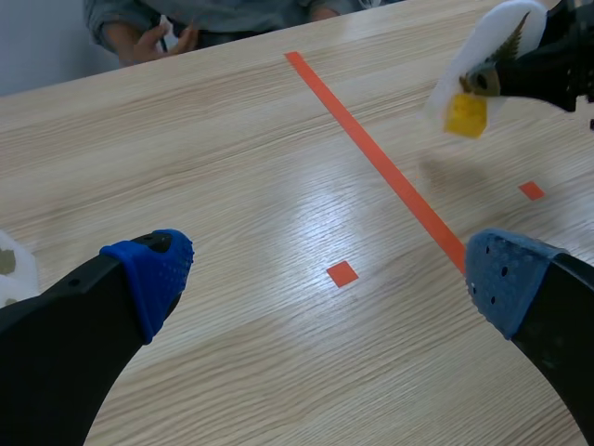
[INFO] 3D distance between the surface at (535, 351) and the leaf at pixel (514, 38): 29cm
[INFO] estimated depth of the yellow block at pixel (465, 112): 33cm
[INFO] the surface at (321, 150) vs the leaf at pixel (514, 38) closest: the leaf at pixel (514, 38)
